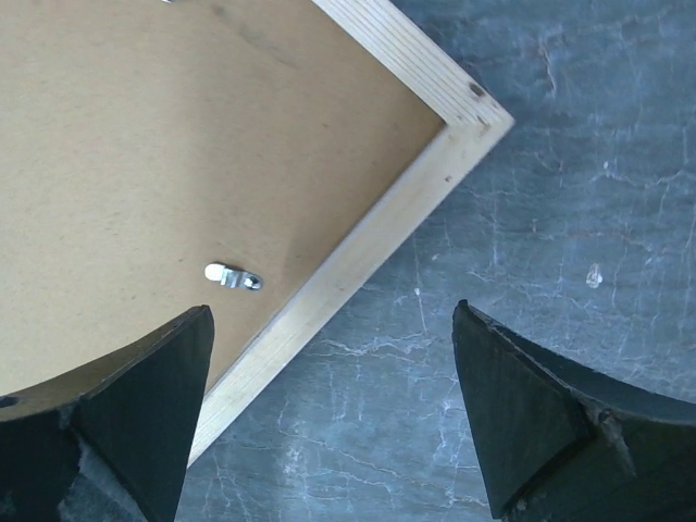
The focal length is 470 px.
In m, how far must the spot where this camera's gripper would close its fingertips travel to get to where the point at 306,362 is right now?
0.073

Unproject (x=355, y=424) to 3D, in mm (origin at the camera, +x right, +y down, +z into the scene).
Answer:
(3, 79, 226)

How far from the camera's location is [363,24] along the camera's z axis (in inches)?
5.92

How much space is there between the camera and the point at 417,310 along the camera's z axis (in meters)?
0.202

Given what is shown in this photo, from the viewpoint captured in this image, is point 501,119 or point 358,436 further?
point 358,436

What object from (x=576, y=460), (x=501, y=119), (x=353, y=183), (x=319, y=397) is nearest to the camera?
(x=576, y=460)

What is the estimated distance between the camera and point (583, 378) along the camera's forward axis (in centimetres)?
8.8

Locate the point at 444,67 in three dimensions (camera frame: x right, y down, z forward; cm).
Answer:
(3.1, -6.2, 15.0)

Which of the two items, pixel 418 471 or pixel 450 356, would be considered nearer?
pixel 450 356

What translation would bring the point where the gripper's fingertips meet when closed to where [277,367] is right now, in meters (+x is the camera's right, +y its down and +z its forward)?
(-0.024, 0.026, 0.044)

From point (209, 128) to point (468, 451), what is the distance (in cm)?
18.7

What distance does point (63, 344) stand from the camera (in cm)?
20.8

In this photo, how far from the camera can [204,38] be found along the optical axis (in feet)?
0.529

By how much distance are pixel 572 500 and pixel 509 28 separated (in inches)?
5.80

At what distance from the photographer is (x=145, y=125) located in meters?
0.172

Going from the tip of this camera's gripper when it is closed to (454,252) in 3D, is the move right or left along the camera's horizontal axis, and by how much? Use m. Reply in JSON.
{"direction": "right", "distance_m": 0.048}

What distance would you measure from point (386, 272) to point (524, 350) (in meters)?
0.096

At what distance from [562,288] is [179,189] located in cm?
15.8

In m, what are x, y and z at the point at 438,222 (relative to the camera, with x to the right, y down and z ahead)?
(0.036, -0.015, 0.187)

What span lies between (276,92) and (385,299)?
93 millimetres

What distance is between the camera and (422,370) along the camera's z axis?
0.696ft

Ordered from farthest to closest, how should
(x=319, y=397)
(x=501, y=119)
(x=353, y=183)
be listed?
1. (x=319, y=397)
2. (x=353, y=183)
3. (x=501, y=119)

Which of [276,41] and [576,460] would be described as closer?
[576,460]

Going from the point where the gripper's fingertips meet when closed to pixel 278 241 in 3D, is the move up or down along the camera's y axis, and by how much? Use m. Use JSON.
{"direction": "up", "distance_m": 0.025}

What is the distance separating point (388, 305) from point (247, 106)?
98 mm

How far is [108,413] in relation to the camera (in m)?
0.078

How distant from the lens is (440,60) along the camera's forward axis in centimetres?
15.0
